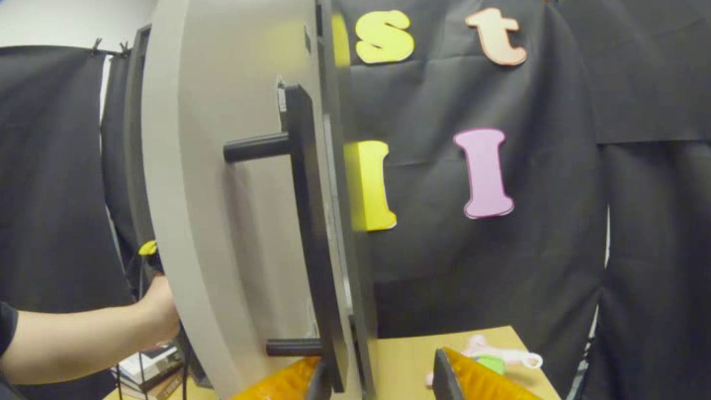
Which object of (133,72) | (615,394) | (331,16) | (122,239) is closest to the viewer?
(331,16)

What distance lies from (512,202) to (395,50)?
563mm

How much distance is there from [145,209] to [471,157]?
0.756 m

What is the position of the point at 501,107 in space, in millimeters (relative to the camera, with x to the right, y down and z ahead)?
(381, -289, 758)

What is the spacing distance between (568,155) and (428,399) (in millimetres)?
790

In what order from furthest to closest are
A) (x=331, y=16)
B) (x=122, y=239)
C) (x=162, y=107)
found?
(x=122, y=239)
(x=331, y=16)
(x=162, y=107)

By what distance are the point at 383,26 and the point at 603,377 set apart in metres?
1.462

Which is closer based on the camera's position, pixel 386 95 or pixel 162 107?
pixel 162 107

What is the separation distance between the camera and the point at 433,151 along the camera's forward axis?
80.6 cm

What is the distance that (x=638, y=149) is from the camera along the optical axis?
576mm

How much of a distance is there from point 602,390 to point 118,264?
1.914 m

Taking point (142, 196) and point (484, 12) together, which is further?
point (484, 12)

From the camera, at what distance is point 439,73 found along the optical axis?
2.543 feet

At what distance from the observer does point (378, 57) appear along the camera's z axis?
2.602 feet

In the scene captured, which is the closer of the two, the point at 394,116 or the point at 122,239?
the point at 394,116

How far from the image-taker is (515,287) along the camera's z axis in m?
0.810

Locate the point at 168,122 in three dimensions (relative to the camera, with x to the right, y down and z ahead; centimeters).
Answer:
(-6.2, -3.1, 9.1)

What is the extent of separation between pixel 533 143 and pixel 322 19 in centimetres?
65.2

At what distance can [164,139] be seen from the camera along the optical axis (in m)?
0.092

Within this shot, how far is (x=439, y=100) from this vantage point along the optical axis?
0.787 metres

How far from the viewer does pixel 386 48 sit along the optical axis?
2.577 feet

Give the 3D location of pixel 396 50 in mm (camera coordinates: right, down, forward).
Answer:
(102, -463, 783)

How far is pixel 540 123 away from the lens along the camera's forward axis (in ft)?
2.444
